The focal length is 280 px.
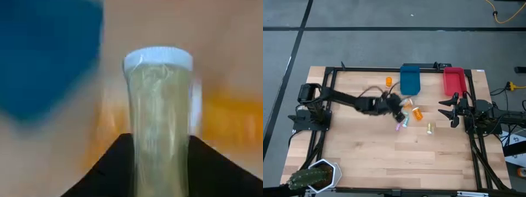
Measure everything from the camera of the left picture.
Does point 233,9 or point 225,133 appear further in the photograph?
point 233,9

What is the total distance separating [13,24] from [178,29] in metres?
0.190

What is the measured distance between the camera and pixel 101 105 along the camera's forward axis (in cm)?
26.9

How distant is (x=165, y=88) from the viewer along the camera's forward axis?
103 millimetres

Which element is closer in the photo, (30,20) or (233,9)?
(30,20)

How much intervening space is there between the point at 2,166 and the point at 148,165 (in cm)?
18.4

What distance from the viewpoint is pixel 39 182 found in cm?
22.8

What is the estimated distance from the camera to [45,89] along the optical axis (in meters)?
0.230

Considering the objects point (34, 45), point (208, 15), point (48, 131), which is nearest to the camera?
point (48, 131)

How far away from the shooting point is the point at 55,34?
1.041 feet

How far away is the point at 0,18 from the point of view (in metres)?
0.326

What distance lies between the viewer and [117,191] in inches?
2.60

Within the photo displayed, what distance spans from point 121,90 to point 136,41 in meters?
0.069

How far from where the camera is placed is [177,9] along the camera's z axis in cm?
35.0

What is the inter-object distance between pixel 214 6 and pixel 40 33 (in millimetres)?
215

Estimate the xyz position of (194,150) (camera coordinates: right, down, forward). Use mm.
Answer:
(21, 17, 94)

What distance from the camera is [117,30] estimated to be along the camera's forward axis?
0.326 meters

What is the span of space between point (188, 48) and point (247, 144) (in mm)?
128

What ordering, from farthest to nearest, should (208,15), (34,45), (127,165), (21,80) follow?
(208,15) > (34,45) > (21,80) > (127,165)

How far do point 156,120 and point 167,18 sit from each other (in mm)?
263

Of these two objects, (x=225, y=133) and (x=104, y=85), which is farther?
(x=104, y=85)

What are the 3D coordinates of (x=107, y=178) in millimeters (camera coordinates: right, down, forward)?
(-6, 21, 72)

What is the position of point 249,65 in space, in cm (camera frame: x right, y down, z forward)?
(12.7, -3.6, 30.0)
